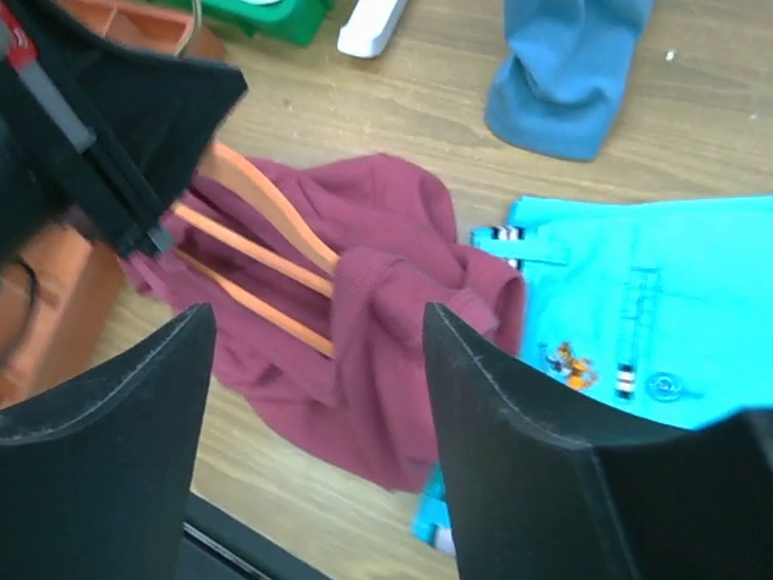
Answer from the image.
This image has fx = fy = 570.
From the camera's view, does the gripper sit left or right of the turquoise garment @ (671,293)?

left

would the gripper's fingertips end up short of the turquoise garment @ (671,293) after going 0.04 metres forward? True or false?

true

